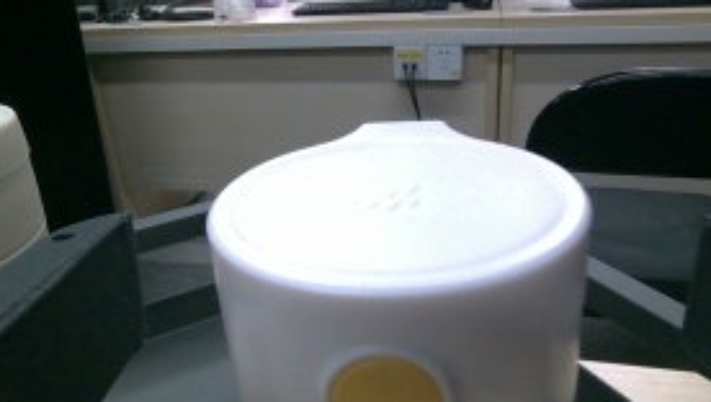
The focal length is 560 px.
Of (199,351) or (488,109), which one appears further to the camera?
(488,109)

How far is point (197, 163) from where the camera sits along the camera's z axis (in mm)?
1760

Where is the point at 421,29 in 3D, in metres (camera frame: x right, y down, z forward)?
(0.165, -0.431, 1.406)

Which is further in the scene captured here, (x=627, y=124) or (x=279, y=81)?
(x=279, y=81)

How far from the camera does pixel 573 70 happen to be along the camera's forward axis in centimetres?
137.7

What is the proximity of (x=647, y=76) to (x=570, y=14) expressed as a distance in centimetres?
72.2

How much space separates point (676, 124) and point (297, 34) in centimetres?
100.0

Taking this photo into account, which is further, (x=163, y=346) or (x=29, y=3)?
(x=29, y=3)

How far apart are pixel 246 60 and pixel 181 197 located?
69.3cm

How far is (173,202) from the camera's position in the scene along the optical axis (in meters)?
2.034

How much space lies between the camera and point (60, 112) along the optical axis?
1388 mm

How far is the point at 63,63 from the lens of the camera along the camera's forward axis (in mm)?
1339

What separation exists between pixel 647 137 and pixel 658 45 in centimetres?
69.4

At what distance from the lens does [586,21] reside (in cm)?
131.4

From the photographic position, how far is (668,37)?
1277 mm

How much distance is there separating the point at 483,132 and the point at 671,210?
522mm

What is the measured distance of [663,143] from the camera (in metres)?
0.755

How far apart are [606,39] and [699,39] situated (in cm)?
19.9

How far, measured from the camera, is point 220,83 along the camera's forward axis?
1614 millimetres

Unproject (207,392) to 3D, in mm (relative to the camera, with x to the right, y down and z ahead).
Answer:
(-68, 88, 259)

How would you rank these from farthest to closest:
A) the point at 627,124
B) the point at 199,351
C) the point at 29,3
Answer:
the point at 29,3
the point at 627,124
the point at 199,351

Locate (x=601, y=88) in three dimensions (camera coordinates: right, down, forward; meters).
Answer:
(0.318, -0.145, 0.718)

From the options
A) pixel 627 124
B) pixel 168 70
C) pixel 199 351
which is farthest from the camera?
pixel 168 70
